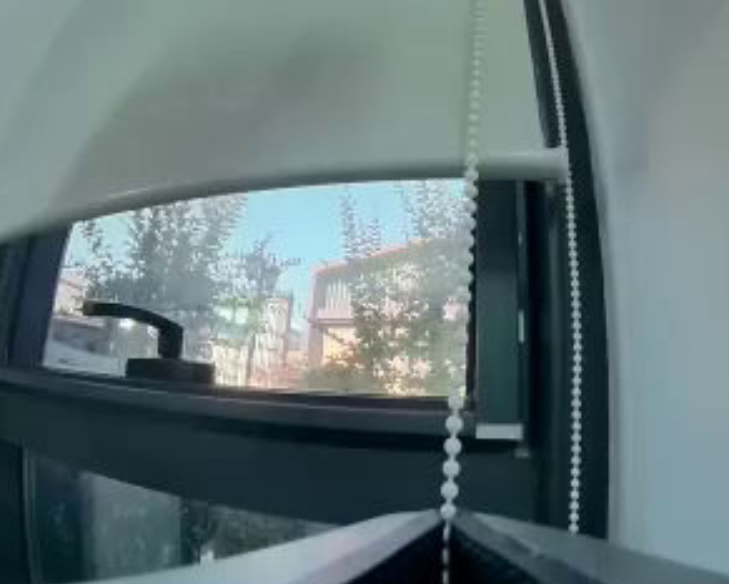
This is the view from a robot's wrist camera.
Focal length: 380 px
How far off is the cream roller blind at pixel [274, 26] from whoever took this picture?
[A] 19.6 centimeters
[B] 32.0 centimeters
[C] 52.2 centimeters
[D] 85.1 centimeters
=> B
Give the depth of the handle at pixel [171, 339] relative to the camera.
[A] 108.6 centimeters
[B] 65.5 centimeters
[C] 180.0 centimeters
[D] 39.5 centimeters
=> D
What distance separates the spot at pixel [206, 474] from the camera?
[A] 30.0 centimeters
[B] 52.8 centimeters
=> A
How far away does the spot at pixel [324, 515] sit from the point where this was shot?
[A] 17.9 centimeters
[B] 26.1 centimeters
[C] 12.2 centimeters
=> B
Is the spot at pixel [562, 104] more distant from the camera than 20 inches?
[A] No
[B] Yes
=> A
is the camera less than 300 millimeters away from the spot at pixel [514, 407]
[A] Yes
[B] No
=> A
